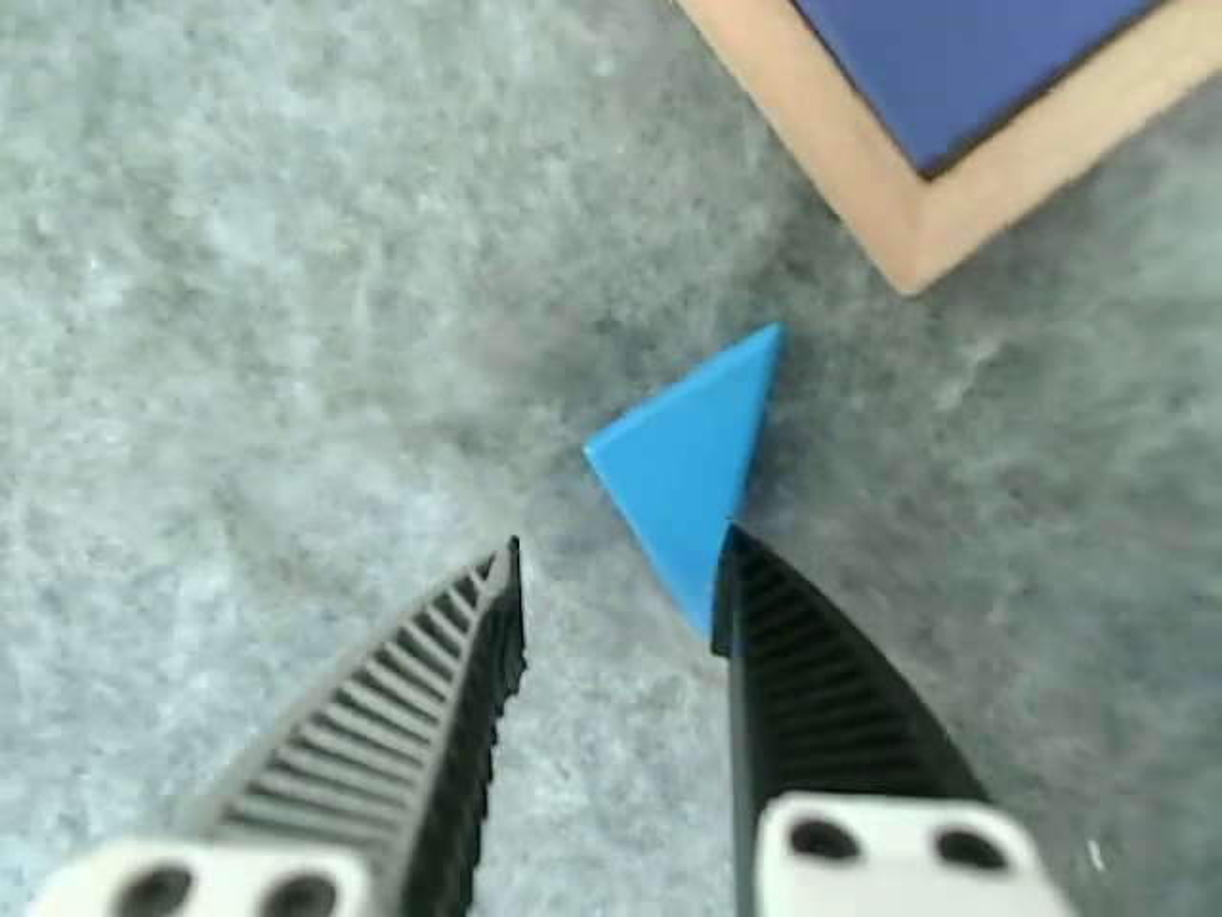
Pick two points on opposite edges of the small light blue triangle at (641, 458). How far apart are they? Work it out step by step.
Physical size ≈ 2.5 cm
Edges: (585, 445), (745, 483)
Size in pixels = √((745 - 585)² + (483 - 445)²) = 164 px
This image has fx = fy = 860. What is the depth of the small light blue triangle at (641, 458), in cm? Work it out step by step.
Depth = focal length · physical size / size in pixels = 860 · 2.5 / 164 = 13.1 cm
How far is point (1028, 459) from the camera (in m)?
0.130
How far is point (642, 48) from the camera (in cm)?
12.9
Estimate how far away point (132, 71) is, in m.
0.143
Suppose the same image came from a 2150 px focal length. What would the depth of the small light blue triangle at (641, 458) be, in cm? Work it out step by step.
Depth = focal length · physical size / size in pixels = 2150 · 2.5 / 164 = 32.8 cm
